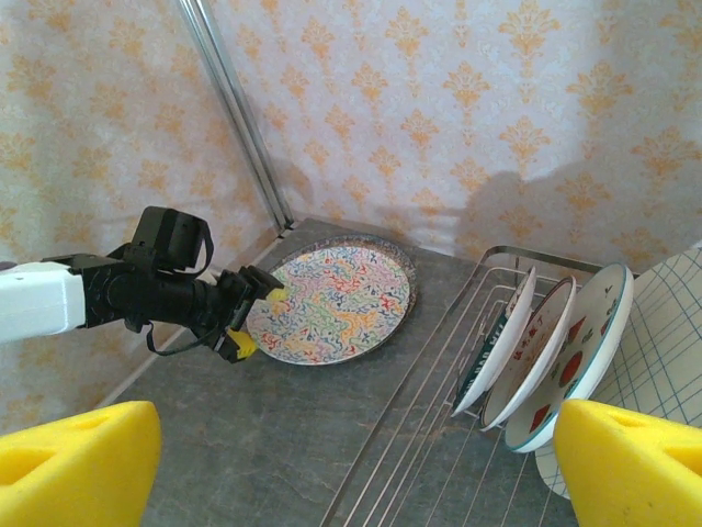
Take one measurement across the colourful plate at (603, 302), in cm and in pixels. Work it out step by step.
True span ≈ 18.0 cm
Edge pixels: (527, 451), (626, 267)
Apparent span = sqrt((626 - 527)^2 + (451 - 267)^2) = 209 px
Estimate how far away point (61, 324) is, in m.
0.37
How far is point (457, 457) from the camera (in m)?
0.47
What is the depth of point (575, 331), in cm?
45.5
